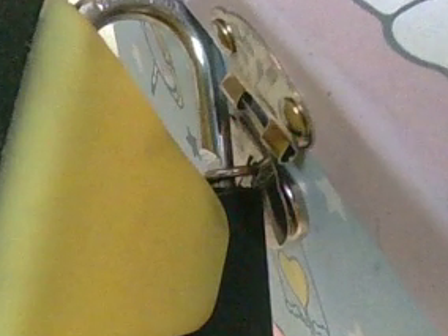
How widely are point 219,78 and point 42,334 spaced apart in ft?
0.170

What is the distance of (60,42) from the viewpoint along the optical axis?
0.173ft

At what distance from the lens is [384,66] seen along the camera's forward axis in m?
0.065

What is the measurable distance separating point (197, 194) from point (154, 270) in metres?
0.011

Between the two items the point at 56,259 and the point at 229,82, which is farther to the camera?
the point at 229,82

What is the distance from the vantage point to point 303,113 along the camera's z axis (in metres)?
0.071

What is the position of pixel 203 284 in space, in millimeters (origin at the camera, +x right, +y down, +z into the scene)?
(-2, 14, 74)

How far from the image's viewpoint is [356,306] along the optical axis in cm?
8.4

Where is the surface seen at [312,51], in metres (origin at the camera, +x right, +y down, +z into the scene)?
(0.009, -0.012, 0.068)

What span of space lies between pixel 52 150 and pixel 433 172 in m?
0.033

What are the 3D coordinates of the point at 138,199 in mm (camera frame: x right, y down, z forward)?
(-9, 3, 60)

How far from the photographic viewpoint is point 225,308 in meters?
0.081

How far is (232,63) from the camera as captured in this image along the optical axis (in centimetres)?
8.6

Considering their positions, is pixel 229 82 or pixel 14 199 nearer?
pixel 14 199

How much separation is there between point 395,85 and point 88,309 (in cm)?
3.7

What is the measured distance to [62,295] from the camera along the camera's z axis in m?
0.051

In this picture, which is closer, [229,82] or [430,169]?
[430,169]

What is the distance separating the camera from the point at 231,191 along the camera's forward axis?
0.084 meters

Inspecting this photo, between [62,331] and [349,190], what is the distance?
0.035 m

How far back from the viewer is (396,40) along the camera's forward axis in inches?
2.64
